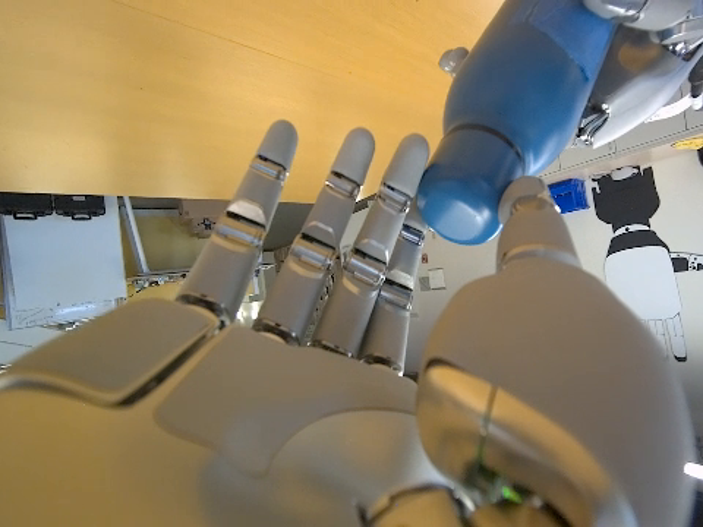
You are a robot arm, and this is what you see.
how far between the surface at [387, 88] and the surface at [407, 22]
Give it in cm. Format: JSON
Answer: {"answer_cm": 19.3}
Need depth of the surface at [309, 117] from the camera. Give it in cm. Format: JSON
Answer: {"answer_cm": 85.9}
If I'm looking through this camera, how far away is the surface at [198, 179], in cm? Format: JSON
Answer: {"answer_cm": 122.3}
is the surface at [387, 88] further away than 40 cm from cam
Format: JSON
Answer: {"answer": true}
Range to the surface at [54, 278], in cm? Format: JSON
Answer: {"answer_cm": 452.1}
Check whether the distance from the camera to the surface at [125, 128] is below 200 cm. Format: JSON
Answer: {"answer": true}
